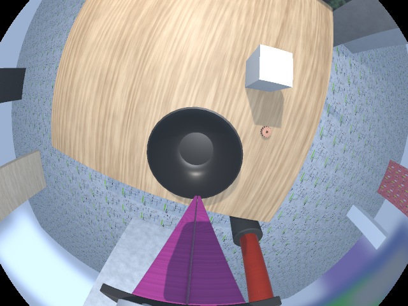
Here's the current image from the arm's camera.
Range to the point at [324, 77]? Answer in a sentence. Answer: The camera is separated from the point at [324, 77] by 231 mm.
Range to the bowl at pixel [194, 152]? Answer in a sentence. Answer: The camera is separated from the bowl at pixel [194, 152] by 298 mm.
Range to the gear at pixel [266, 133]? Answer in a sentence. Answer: The camera is separated from the gear at pixel [266, 133] by 274 mm.
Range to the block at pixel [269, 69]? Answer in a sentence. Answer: The camera is separated from the block at pixel [269, 69] by 167 mm.
